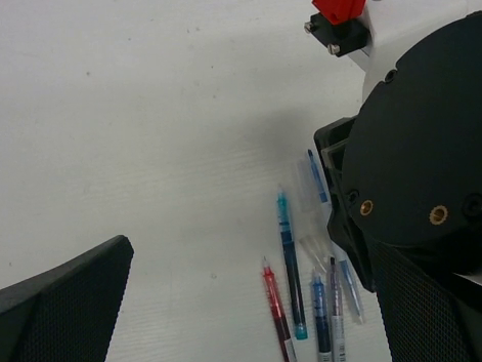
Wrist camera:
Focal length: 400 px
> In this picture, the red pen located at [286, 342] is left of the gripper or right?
Right, judging by the image.
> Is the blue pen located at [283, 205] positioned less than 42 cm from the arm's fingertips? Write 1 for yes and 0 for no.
1
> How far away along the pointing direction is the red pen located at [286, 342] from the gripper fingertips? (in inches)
Roughly 1.6 in.
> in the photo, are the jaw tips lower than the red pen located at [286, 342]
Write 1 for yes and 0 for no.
0.
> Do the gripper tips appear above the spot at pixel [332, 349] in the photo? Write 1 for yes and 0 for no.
1.
